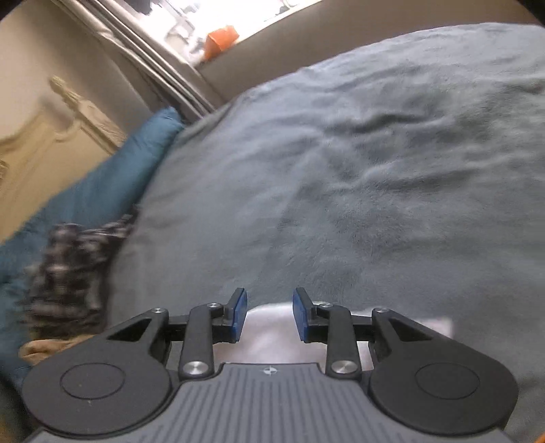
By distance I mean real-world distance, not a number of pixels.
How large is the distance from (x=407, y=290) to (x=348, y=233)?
0.085 meters

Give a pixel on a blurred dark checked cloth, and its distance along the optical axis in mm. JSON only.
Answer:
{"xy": [71, 269], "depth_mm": 467}

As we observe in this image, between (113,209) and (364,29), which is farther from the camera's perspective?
(364,29)

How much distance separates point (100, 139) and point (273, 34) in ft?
3.527

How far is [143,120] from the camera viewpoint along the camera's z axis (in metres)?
1.280

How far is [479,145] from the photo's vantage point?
19.4cm

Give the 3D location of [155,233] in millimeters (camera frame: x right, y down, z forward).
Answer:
(-250, 1, 513)

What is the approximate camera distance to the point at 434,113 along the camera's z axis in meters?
0.252

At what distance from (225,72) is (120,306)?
1399mm

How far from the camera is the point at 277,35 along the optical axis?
1.033 metres

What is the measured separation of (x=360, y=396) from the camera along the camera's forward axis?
0.045m

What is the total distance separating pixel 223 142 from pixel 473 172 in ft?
1.717

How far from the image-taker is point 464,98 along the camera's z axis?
9.11 inches

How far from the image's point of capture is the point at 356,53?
491 mm

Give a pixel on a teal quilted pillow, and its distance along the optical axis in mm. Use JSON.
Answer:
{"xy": [102, 190], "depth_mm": 693}

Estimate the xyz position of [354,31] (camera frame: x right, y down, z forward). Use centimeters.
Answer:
(40.7, -98.1, 90.0)

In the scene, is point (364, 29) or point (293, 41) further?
point (293, 41)

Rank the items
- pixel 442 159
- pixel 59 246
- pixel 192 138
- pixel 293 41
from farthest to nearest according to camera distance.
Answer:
pixel 293 41
pixel 192 138
pixel 59 246
pixel 442 159

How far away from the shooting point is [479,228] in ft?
0.534
